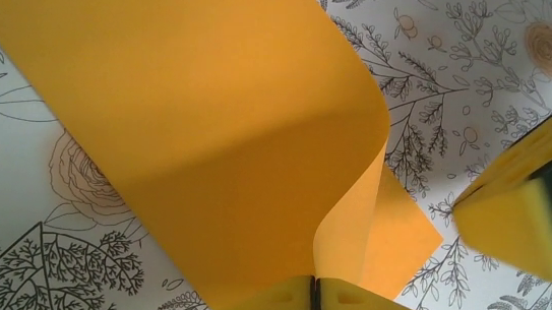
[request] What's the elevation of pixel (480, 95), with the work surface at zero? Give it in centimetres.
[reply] 0 centimeters
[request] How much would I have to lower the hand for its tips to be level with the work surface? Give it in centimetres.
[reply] 7 centimeters
